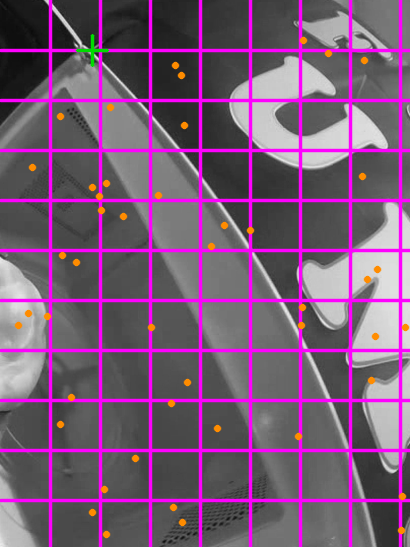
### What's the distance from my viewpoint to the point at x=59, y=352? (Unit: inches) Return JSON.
{"result_in": 10}

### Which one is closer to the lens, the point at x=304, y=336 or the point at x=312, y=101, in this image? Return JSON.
{"result": "point at x=304, y=336"}

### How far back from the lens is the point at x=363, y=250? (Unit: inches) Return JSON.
{"result_in": 18}

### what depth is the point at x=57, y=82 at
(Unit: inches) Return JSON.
{"result_in": 7}

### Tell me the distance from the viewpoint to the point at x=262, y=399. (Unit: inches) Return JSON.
{"result_in": 4}

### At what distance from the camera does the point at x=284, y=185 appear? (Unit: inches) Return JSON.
{"result_in": 21}

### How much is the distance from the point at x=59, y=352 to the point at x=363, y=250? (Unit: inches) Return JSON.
{"result_in": 19}

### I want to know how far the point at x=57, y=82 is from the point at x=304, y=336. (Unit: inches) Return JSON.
{"result_in": 17}

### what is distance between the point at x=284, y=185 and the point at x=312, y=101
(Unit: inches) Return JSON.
{"result_in": 9}

